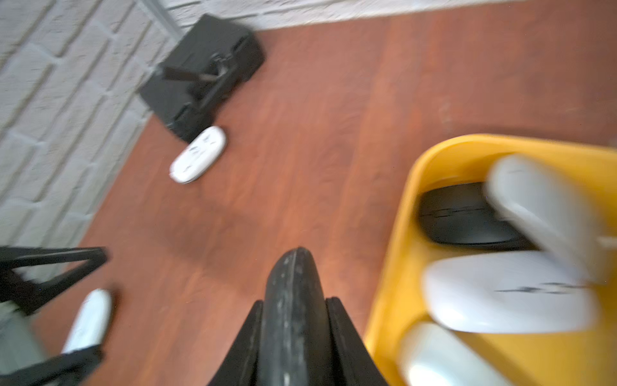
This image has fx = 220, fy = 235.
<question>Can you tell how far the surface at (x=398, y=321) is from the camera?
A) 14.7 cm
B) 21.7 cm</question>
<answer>B) 21.7 cm</answer>
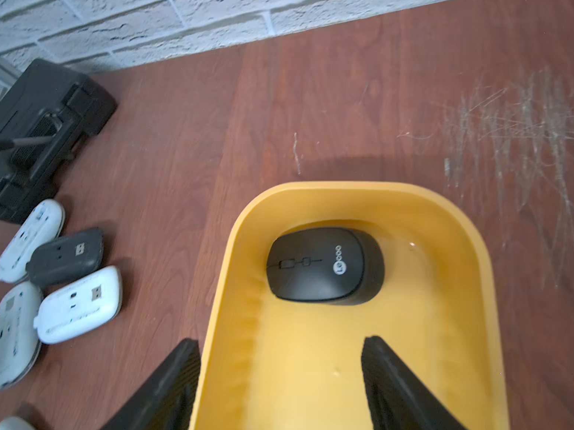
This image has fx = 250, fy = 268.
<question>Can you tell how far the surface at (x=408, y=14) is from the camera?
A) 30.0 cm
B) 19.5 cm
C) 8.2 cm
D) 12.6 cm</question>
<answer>A) 30.0 cm</answer>
